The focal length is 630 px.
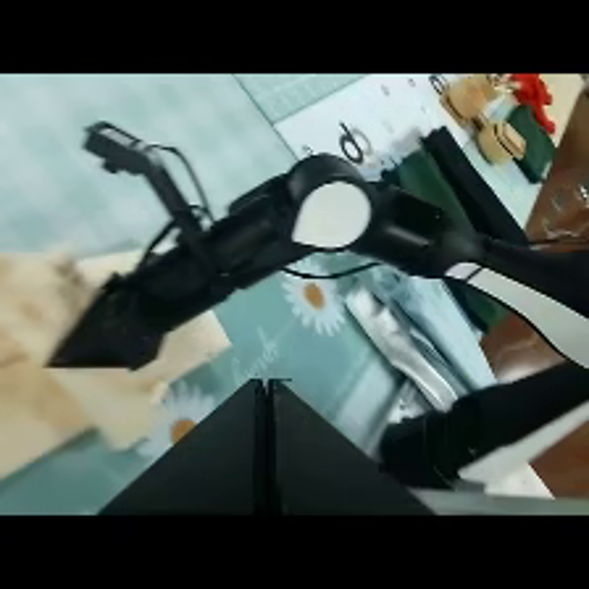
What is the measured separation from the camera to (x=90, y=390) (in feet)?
1.932

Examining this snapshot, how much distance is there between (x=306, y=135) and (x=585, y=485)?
1.605 m

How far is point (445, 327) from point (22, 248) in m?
0.588

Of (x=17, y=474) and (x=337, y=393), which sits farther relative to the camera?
(x=337, y=393)

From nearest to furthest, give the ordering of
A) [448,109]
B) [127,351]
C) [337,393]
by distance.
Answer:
[127,351] → [337,393] → [448,109]

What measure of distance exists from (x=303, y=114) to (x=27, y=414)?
707 mm

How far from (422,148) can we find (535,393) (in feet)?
2.296

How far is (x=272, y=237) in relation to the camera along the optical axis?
47.4 centimetres

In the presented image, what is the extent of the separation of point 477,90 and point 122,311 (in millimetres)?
1219

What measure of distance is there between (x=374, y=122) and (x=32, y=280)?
0.810 metres

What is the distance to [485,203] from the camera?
120.4 cm

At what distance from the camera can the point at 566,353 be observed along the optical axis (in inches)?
22.14

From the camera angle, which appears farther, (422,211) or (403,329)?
(403,329)

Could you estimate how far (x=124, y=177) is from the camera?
2.405ft

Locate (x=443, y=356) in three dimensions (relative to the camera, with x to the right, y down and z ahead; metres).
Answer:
(0.242, 0.074, 0.905)

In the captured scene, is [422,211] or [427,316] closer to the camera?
[422,211]

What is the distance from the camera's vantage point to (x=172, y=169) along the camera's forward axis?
0.792 metres

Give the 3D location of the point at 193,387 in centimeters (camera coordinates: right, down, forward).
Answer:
(-8.5, 8.8, 66.8)

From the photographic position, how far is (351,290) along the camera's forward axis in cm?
92.2

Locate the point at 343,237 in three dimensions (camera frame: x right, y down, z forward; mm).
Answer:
(52, -51, 479)

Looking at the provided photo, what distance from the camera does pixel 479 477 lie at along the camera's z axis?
29.33 inches

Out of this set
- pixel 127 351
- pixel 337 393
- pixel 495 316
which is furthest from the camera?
pixel 495 316

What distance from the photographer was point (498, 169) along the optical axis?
147.3 cm
